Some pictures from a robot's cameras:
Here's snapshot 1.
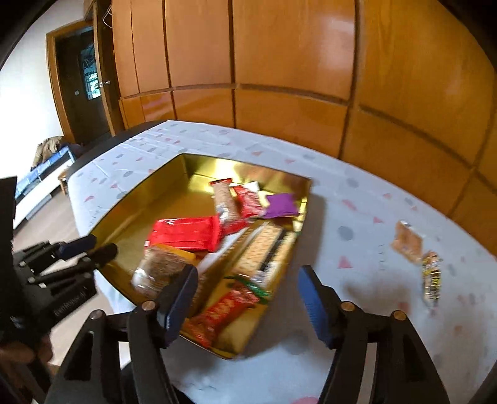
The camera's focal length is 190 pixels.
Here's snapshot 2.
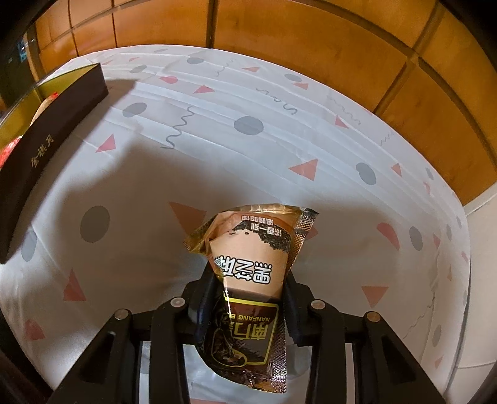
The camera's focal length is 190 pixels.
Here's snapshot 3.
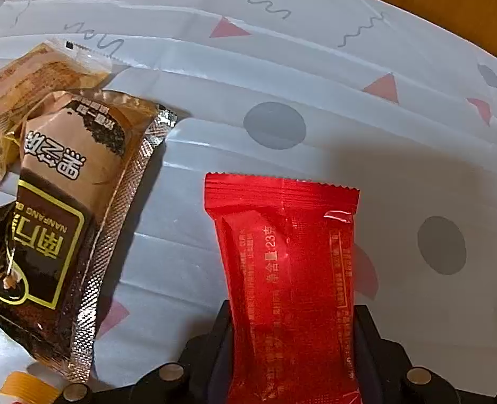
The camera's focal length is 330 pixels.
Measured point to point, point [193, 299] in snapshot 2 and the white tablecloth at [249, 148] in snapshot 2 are 13 cm apart.
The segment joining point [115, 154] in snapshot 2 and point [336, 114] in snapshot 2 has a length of 28 cm.
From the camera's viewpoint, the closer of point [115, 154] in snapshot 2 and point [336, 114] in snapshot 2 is point [115, 154] in snapshot 2.
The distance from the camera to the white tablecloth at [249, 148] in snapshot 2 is 17 cm.
